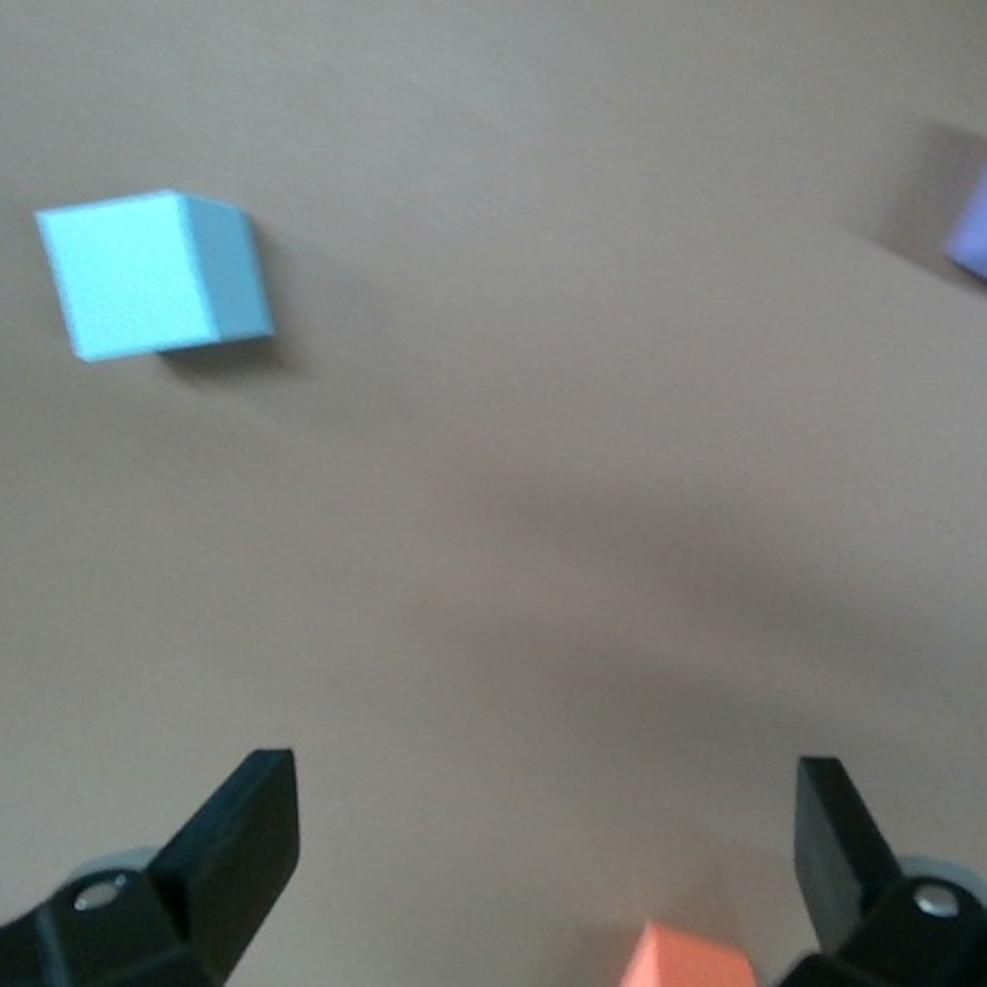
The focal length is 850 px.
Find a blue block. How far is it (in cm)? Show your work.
Position in the image: (154, 268)
Endpoints: (58, 289), (254, 256)
Size in pixels = √((254 − 58)² + (289 − 256)²) = 199 px
True size ≈ 8.3 cm
Depth = focal length × true size ÷ size in pixels = 850 × 8.3 ÷ 199 = 35.5 cm
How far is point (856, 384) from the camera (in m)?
0.423
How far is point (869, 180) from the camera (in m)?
0.405
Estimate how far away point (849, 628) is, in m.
0.448
